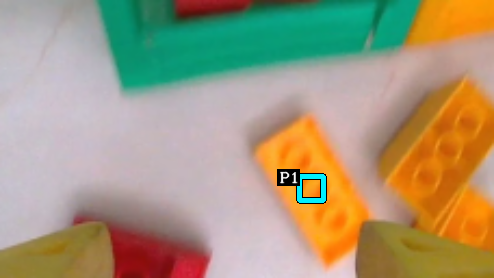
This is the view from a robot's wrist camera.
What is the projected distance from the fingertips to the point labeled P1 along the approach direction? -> Still 102 mm.
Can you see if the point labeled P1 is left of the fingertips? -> no
